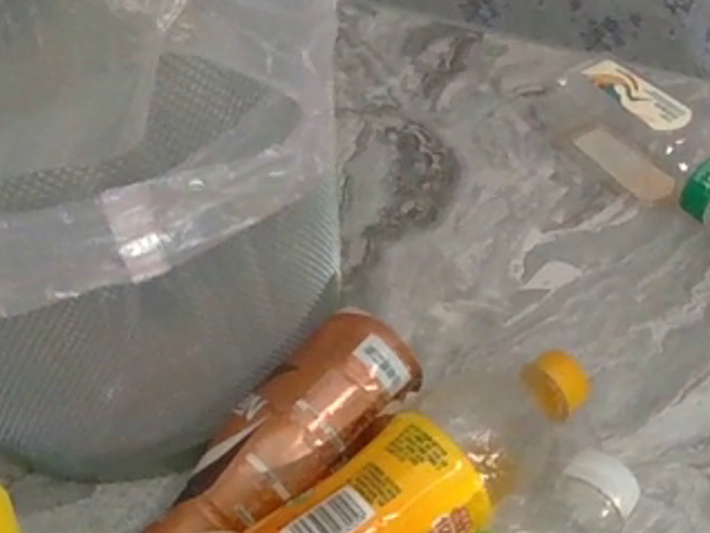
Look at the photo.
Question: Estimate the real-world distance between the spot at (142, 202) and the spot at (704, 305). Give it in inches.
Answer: 12.8 inches

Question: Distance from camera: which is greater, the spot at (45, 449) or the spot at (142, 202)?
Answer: The spot at (45, 449)

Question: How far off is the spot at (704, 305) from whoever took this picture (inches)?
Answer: 19.0 inches

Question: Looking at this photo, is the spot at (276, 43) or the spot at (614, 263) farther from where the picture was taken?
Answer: The spot at (614, 263)

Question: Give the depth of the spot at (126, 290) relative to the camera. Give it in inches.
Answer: 13.4 inches

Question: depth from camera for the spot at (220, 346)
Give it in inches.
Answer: 15.4 inches

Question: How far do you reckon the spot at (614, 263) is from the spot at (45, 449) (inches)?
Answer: 12.5 inches

